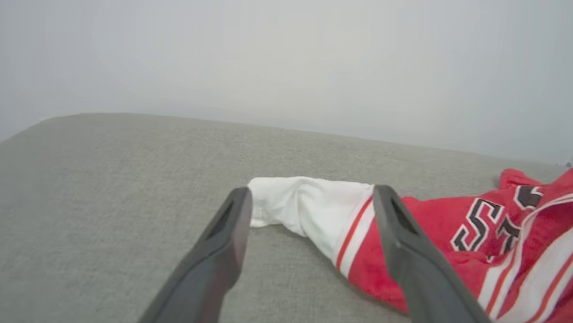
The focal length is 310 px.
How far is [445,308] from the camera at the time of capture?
0.204 feet

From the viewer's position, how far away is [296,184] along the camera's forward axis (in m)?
0.238

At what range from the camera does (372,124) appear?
559 millimetres

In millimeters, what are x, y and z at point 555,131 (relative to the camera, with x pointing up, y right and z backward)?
(61, 553, -566)

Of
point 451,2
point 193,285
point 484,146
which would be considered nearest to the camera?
point 193,285

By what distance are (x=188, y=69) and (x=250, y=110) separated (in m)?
0.121

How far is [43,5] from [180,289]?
0.598 metres

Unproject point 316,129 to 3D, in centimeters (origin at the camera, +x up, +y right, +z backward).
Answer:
(6.0, 5.6, -56.7)

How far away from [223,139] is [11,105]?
465 millimetres

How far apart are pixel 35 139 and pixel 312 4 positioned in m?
0.402

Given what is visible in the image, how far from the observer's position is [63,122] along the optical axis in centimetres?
41.8

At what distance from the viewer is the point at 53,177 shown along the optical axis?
1.042 ft

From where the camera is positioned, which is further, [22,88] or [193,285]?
[22,88]

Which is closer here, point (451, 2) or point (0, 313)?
point (0, 313)

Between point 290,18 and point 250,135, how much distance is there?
20.4 centimetres

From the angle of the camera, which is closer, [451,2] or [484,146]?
[451,2]

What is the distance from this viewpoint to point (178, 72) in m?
0.523

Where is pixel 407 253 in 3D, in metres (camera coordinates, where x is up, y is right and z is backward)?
(-0.023, 0.030, -0.075)

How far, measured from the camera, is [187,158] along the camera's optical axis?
0.353m

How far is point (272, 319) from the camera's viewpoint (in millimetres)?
207

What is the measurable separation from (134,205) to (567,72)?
0.718m

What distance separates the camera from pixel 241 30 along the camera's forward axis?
1.561ft

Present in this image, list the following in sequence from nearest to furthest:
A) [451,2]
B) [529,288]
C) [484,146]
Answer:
[529,288] < [451,2] < [484,146]
